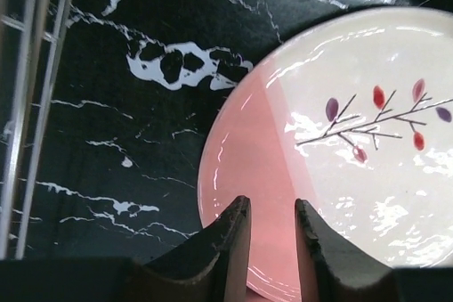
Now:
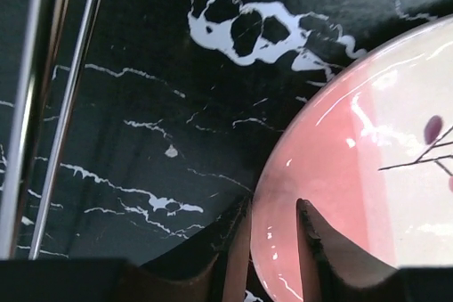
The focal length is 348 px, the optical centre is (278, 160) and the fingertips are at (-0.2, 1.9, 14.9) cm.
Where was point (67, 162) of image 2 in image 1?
[42, 180]
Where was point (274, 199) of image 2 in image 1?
[213, 192]
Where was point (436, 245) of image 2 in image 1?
[354, 207]
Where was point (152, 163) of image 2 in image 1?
[113, 173]
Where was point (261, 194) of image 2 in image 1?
[201, 188]
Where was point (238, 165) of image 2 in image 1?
[181, 167]
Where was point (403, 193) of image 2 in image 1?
[319, 163]
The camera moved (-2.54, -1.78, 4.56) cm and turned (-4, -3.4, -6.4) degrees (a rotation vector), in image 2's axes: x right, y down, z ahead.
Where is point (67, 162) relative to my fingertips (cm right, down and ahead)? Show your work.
Same point in image 1: (42, 180)
Lens distortion: small
Corrected for the turn = (42, 180) rotated by (4, 3.4, 6.4) degrees = (71, 131)
Parallax in y = 131 - 162 = -31 px
Pixels from centre = 131 - 160 = -29 px
Depth = (focal length * move down - pixels from centre * move ahead) / parallax = (348 * (-1.78) - (-29) * 4.56) / (-31) = (-619.44 - (-132.24)) / (-31) = -487.2 / (-31) = 15.7 cm
Right of the camera: about -9.7 cm
Down from the camera: about 0.1 cm
From the fingertips = (right, down, depth) - fingertips = (-9.7, 0.1, 15.7) - (-0.2, 1.9, 14.9) = (-9.5, -1.8, 0.8) cm
Would the fingertips close on that exact spot? no
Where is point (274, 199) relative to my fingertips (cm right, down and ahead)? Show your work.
Same point in image 1: (213, 192)
Lens distortion: small
Corrected for the turn = (213, 192) rotated by (4, 3.4, 6.4) degrees = (233, 161)
Parallax in x = 233 - 274 = -41 px
Pixels from centre = 233 - 278 = -45 px
Depth = (focal length * move right - pixels from centre * move ahead) / parallax = (348 * (-2.54) - (-45) * 4.56) / (-41) = (-883.92 - (-205.2)) / (-41) = -678.72 / (-41) = 16.6 cm
Right of the camera = (x - centre x) * depth / focal length = (274 - 278) * 16.6 / 348 = -0.2 cm
Down from the camera = (y - centre y) * depth / focal length = (199 - 160) * 16.6 / 348 = 1.9 cm
From the fingertips = (right, down, depth) - fingertips = (-0.2, 1.9, 16.6) - (-0.2, 1.9, 14.9) = (0.0, 0.0, 1.7) cm
Would the fingertips close on that exact spot? maybe
